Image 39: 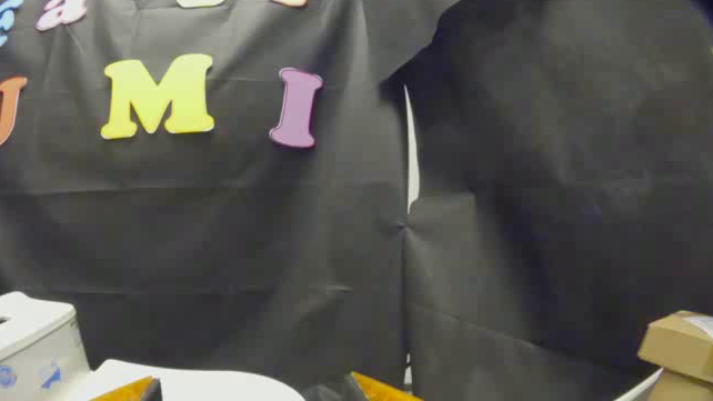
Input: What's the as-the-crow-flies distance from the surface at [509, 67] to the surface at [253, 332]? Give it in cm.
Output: 118.6cm
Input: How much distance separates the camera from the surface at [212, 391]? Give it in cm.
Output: 53.3cm
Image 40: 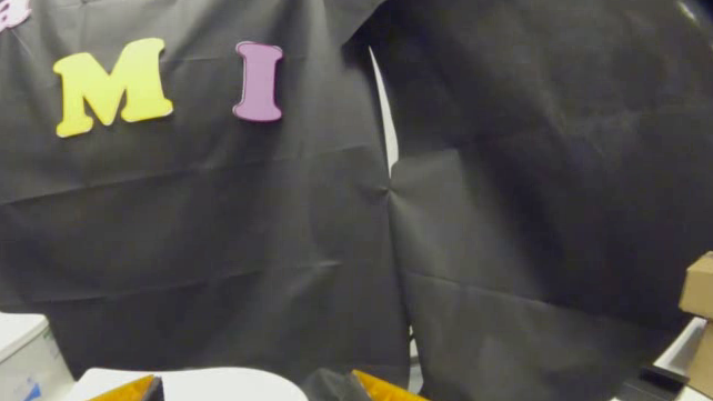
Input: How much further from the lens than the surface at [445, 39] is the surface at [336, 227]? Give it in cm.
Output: 38.0cm
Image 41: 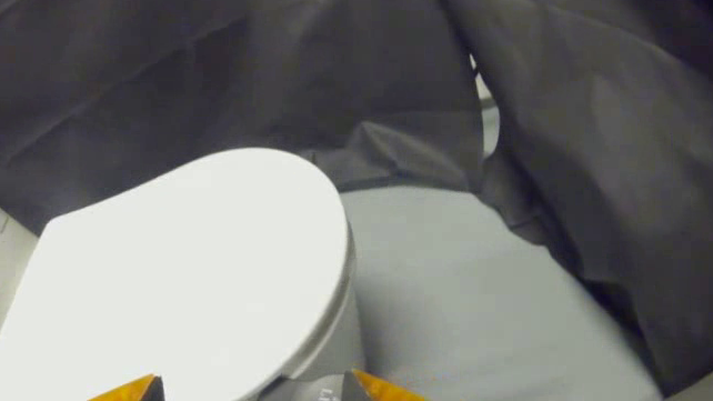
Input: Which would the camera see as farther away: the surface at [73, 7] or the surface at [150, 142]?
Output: the surface at [150, 142]
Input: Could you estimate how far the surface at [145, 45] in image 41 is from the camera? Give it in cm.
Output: 67.5cm
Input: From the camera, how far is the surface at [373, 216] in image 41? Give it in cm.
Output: 86.2cm
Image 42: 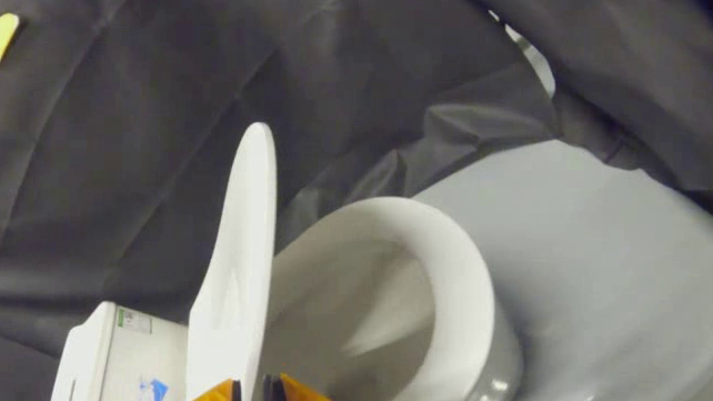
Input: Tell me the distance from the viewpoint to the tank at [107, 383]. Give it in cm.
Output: 36.2cm
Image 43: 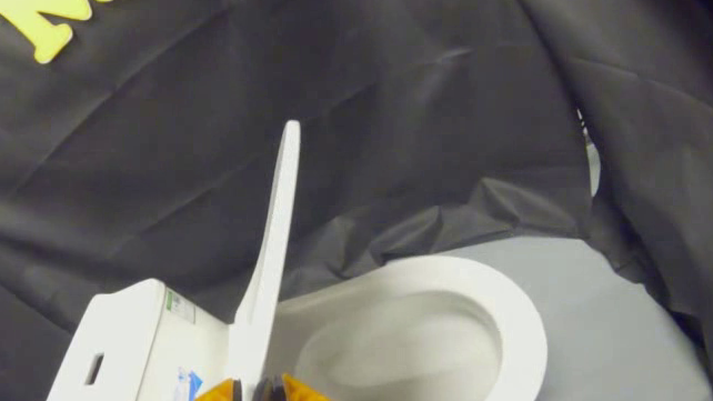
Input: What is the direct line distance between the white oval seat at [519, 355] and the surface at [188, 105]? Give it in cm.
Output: 85.9cm
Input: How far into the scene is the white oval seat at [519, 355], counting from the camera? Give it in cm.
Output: 33.5cm
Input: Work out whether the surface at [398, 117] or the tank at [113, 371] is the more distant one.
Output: the surface at [398, 117]
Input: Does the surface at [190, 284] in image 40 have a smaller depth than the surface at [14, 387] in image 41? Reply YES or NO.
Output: NO
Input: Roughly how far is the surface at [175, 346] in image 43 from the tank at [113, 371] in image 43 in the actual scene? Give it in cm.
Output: 11.6cm
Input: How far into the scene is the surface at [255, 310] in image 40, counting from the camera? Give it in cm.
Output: 107.6cm
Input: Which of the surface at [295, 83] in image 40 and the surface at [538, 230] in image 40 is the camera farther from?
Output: the surface at [295, 83] in image 40
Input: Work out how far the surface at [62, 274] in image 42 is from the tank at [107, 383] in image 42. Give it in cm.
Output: 79.4cm
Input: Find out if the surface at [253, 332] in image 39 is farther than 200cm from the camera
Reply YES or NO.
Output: NO
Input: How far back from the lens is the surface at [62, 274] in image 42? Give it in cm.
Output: 86.6cm
